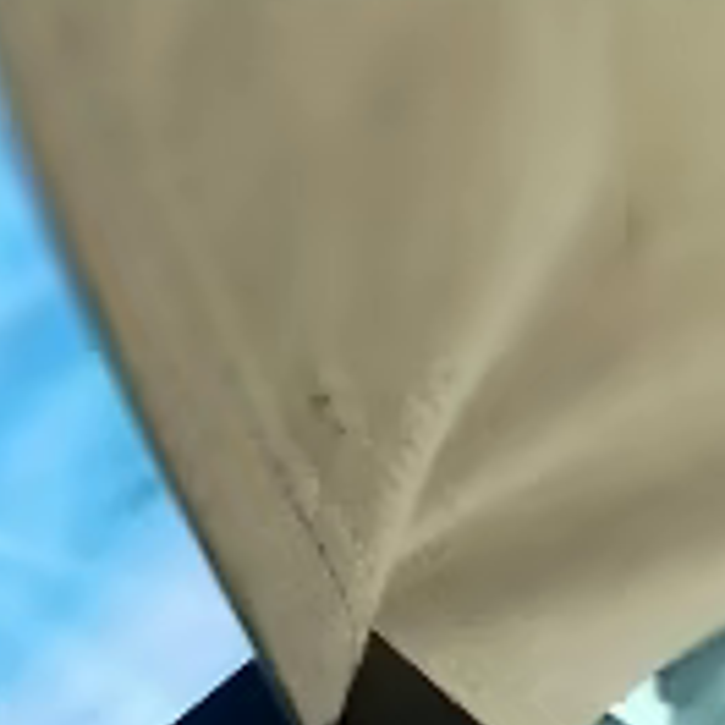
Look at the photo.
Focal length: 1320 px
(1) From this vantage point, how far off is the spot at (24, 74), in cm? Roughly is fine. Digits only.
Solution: 23
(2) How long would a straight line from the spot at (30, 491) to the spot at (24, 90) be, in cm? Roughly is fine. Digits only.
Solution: 8
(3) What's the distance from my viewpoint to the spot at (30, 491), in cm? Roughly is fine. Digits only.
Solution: 26
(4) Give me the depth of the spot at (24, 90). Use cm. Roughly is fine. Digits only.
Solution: 23
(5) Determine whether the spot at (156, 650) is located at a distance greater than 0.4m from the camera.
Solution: no
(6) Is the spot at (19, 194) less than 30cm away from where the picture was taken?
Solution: yes
